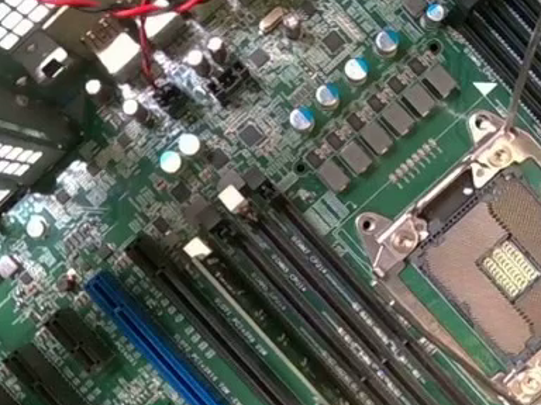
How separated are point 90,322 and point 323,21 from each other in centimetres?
14.3

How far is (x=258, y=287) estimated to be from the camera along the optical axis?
0.206m

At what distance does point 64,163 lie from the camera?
21.5cm

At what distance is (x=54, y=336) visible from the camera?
0.203 meters

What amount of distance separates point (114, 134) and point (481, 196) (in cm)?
13.8

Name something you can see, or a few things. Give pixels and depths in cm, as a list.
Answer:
- processor socket (516, 273): 19.9 cm

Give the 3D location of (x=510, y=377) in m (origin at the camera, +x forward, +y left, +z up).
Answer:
(0.195, -0.088, -0.064)

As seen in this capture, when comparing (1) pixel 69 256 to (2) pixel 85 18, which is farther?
(1) pixel 69 256

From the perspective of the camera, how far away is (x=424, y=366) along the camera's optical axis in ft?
0.641

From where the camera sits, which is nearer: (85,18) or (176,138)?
(85,18)

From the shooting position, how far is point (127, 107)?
199 mm

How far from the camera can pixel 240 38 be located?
210 millimetres

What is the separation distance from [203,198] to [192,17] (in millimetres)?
66

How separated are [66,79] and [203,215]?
0.234ft

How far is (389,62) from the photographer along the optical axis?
0.205 metres

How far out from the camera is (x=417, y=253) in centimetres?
19.8

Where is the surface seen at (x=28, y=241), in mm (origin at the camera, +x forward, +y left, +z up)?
(215, 91, -15)
